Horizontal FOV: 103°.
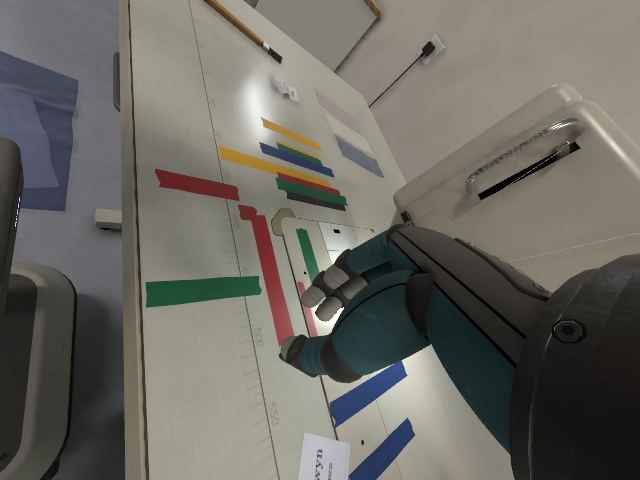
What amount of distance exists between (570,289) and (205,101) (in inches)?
12.52

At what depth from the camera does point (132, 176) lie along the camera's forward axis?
0.590 feet

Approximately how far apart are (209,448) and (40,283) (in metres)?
0.60

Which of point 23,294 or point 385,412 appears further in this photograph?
point 23,294

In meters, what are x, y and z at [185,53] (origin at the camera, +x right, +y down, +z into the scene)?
(-0.150, -0.208, 0.282)

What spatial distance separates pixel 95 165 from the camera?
885mm

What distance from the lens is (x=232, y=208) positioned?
8.89 inches

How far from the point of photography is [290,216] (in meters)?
0.27

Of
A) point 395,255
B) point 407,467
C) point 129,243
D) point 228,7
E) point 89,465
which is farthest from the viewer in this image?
point 89,465

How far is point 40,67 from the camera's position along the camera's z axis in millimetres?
912

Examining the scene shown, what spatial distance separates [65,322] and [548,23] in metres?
1.48

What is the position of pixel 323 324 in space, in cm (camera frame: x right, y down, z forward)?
(0.3, 7.8, 23.3)

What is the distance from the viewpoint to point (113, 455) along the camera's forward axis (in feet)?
2.01

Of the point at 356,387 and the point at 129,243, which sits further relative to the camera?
the point at 356,387

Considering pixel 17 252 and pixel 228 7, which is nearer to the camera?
pixel 228 7

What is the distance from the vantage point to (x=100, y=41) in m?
1.14

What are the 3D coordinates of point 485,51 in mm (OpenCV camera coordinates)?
(571, -650, 871)

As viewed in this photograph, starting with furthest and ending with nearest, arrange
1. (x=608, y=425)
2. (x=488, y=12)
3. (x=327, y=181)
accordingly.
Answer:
(x=488, y=12) → (x=327, y=181) → (x=608, y=425)

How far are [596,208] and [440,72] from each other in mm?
1098

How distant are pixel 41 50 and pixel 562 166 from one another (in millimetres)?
1574

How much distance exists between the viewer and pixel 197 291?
0.17 meters

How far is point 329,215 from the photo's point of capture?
325mm

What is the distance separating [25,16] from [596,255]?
1.74 meters
